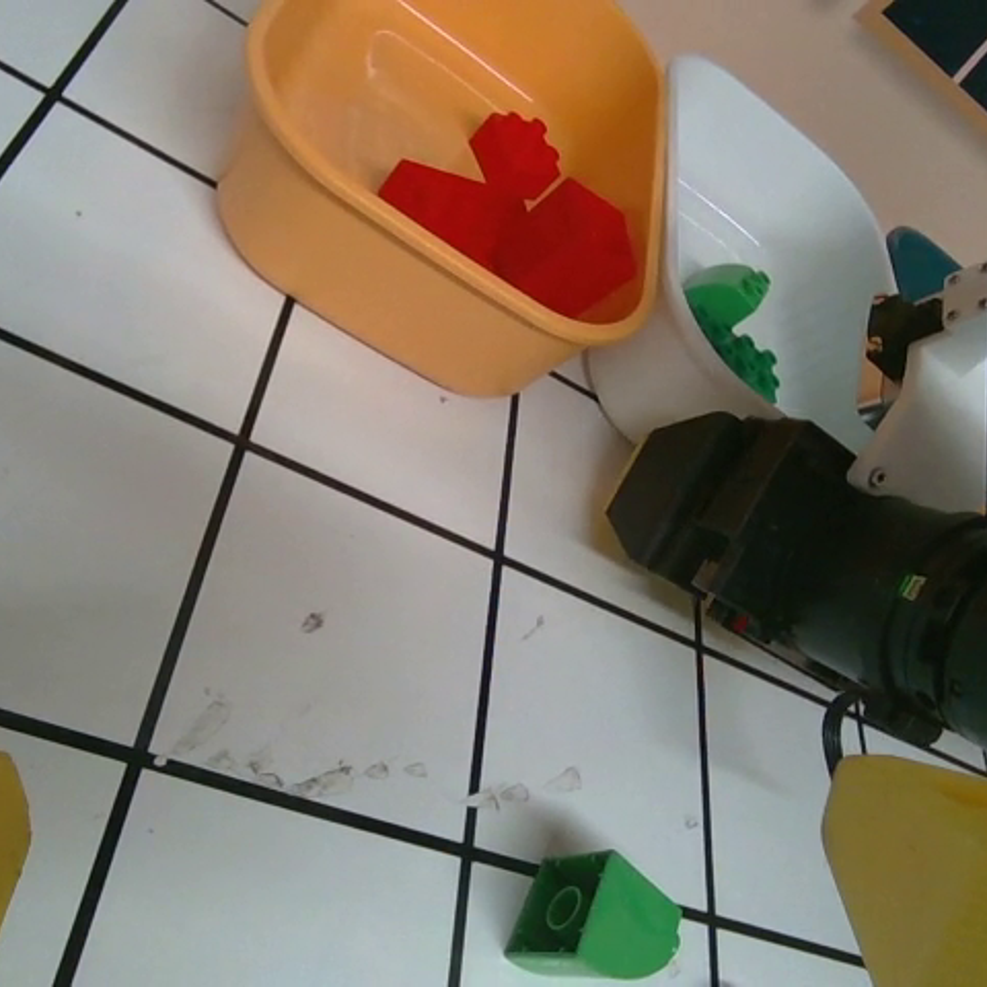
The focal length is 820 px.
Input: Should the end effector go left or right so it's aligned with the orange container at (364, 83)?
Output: left
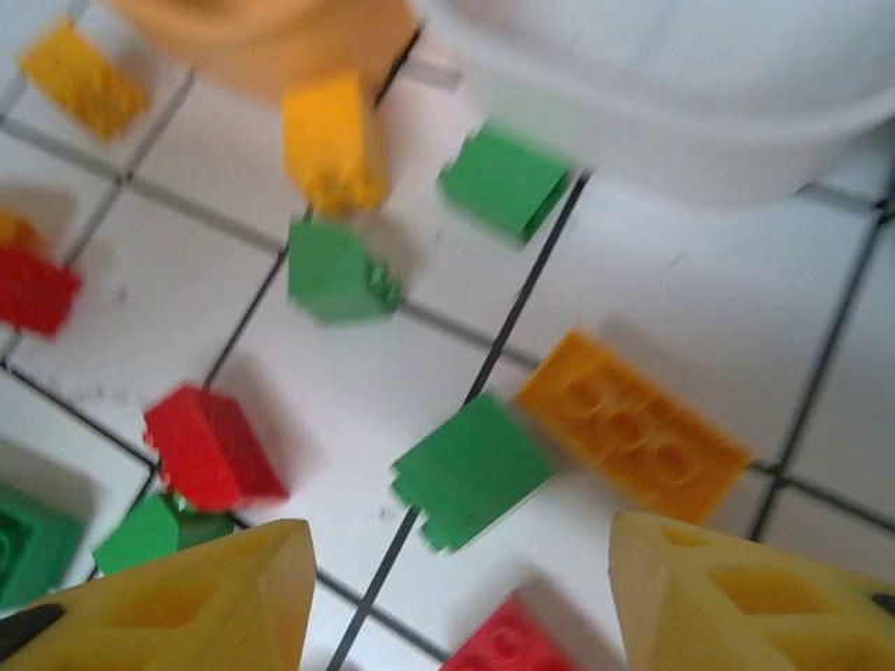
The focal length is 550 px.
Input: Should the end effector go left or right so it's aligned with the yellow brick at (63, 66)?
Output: left
